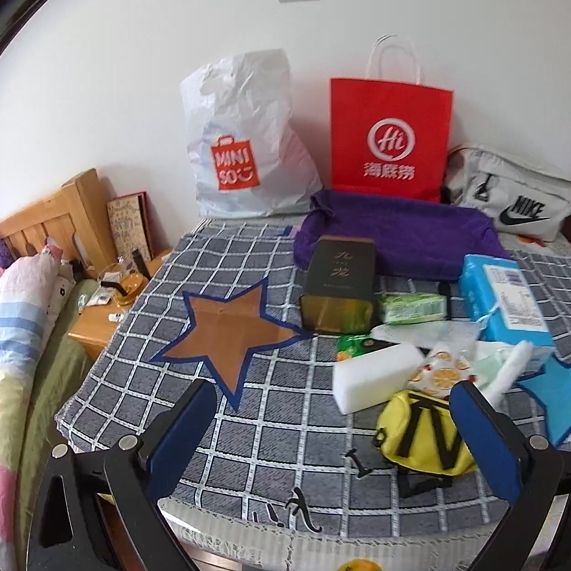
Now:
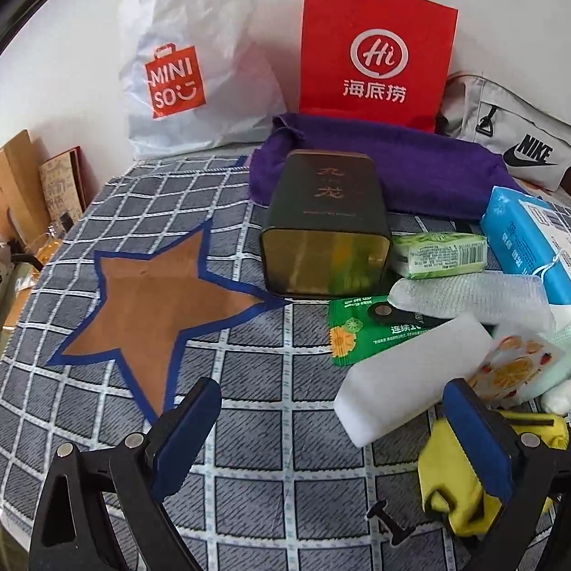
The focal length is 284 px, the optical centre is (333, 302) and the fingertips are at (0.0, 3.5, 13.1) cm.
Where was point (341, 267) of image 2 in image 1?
[348, 317]
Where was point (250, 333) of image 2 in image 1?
[291, 352]
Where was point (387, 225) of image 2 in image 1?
[373, 293]
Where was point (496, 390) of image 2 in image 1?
[436, 388]
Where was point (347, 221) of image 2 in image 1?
[349, 291]
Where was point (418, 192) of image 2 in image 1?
[411, 262]
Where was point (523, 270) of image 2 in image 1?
[477, 317]
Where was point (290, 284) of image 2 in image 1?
[317, 325]
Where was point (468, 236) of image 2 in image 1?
[430, 296]
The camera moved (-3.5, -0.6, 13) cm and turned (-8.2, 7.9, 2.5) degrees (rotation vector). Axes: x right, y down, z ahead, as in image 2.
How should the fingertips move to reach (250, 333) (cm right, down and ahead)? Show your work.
In image 1: (291, 352)
Lens distortion: too large to triangulate
Estimated depth ≈ 17.8 cm
Right of the camera ≈ -5.4 cm
Down from the camera ≈ 2.0 cm
From the fingertips = (right, down, depth) - fingertips = (-5.4, 2.0, 17.8) - (0.0, 3.5, 13.1) = (-5.4, -1.5, 4.7) cm
If I closed now, would that point be between the fingertips? no
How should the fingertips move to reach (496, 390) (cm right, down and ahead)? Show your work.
In image 1: (436, 388)
Lens distortion: too large to triangulate
Estimated depth ≈ 13.5 cm
Right of the camera ≈ 9.2 cm
Down from the camera ≈ 5.0 cm
From the fingertips = (right, down, depth) - fingertips = (9.2, 5.0, 13.5) - (0.0, 3.5, 13.1) = (9.2, 1.5, 0.4) cm
If I closed now, would that point be between the fingertips? no
